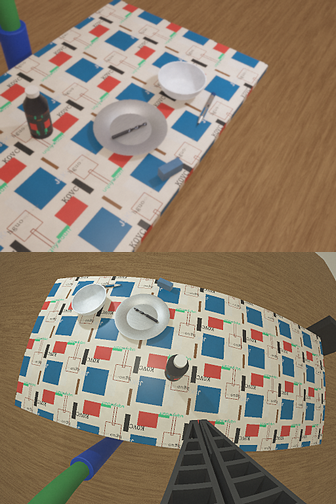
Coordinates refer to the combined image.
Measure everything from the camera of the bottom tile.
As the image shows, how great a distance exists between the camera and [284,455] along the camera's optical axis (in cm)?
111.2

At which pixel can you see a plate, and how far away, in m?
(139, 321), 0.516 m

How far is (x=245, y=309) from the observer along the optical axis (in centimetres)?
57.0

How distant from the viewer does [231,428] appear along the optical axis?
487 millimetres

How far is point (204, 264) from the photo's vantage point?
1.370m

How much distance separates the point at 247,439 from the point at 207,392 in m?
0.232

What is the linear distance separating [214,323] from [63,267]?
6.315 feet

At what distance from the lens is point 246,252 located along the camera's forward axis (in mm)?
1512

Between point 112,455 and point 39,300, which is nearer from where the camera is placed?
point 112,455

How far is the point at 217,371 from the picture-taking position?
0.514 m

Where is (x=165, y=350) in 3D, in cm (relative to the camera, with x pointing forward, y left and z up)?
(51.1, 1.0, 9.1)

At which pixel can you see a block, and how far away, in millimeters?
(165, 284), 523 millimeters

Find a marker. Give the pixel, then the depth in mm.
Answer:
[111, 285], 525 mm

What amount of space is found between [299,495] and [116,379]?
2303mm

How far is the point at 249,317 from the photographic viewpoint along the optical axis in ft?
1.855

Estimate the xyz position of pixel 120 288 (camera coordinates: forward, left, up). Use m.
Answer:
(0.539, 0.186, 0.355)

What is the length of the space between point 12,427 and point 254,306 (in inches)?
82.24

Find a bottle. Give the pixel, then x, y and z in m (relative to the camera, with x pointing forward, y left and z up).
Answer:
(176, 368), at (0.375, -0.020, 0.024)

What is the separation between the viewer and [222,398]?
0.500 meters

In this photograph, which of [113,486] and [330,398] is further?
[330,398]

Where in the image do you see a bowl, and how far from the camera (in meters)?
[89, 299], 0.515 meters

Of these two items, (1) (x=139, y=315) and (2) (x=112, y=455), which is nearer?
(1) (x=139, y=315)
